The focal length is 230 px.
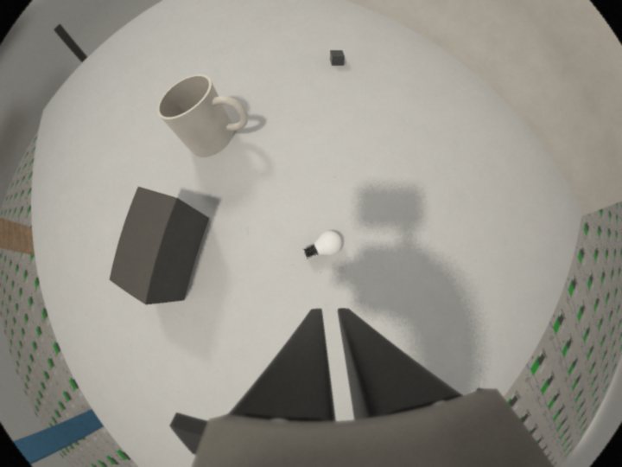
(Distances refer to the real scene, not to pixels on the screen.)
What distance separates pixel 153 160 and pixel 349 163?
30.8cm

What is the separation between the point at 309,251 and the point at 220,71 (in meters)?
0.379

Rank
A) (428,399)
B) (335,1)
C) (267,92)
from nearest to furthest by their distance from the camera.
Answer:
1. (428,399)
2. (267,92)
3. (335,1)

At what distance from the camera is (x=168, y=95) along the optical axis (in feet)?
0.696

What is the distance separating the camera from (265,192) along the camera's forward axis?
10.81 inches

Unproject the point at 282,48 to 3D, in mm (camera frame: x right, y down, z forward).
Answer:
(-57, -361, 337)

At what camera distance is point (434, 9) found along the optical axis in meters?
0.266

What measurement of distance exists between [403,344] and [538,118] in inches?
21.46

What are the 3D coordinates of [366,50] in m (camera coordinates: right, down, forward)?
(0.110, -0.359, 0.333)

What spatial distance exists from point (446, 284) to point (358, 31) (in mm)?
525

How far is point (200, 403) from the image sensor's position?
0.220 meters

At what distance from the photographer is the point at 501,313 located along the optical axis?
23.4 centimetres

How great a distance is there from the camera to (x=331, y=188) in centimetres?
27.4

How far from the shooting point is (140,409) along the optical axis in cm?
21.1

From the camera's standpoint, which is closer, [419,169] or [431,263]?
[431,263]

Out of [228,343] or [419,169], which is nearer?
[228,343]

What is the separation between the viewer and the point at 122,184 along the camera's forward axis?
0.287 metres
